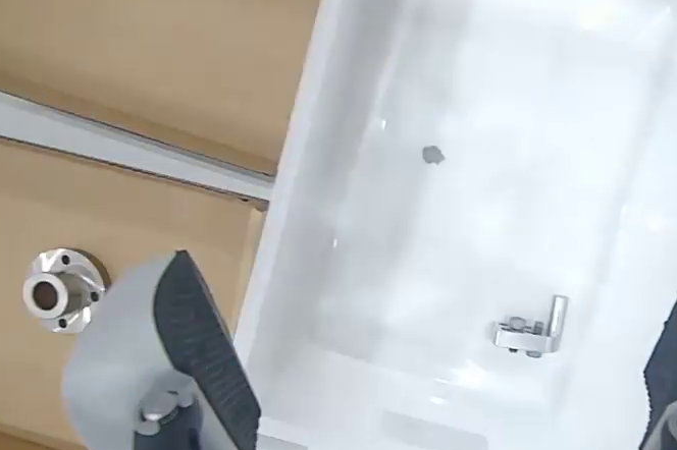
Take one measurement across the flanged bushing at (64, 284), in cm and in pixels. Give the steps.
Physical size ≈ 5.6 cm
Edge pixels: (43, 324), (82, 252)
Apparent size = sqrt((82 - 43)^2 + (324 - 252)^2) = 82 px
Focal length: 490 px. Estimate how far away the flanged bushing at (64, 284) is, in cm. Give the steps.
Depth = focal length * physical size / apparent size = 490 * 5.6 / 82 = 33.5 cm
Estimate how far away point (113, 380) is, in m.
0.087
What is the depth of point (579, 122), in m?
0.297
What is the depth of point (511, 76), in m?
0.294
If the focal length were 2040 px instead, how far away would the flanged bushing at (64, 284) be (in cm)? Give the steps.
Depth = focal length * physical size / apparent size = 2040 * 5.6 / 82 = 139.3 cm
